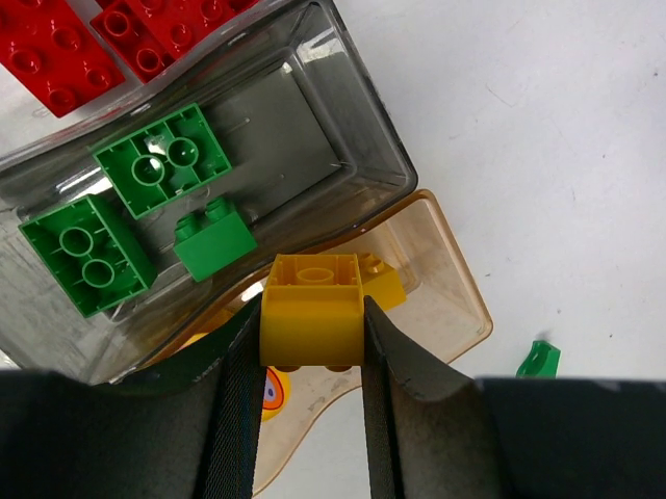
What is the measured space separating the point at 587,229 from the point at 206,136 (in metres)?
0.25

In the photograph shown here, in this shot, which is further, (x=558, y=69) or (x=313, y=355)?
(x=558, y=69)

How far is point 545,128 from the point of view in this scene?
0.796 feet

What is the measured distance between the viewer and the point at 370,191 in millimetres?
182

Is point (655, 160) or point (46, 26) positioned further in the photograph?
point (655, 160)

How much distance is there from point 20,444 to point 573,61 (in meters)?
0.29

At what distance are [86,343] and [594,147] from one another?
30.3 centimetres

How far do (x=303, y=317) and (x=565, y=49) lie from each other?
22.8cm

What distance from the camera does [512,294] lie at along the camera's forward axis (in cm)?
26.8

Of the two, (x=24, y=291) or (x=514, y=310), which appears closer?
(x=24, y=291)

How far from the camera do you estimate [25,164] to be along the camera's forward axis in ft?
0.43

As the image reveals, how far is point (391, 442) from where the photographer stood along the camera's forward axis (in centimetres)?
6.5

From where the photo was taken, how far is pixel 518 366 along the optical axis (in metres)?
0.28

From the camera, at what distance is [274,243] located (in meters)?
0.20

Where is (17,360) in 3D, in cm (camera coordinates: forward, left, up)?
(14.0, 11.0, -3.8)

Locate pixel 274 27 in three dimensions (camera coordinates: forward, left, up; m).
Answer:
(0.163, 0.023, 0.091)

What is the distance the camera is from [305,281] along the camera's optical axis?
0.14 m

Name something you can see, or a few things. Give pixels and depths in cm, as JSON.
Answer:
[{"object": "amber tray", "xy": [458, 296], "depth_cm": 19.2}, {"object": "yellow brick", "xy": [313, 306], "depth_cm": 12.3}, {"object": "smoky grey tray", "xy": [286, 129], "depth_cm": 20.4}]
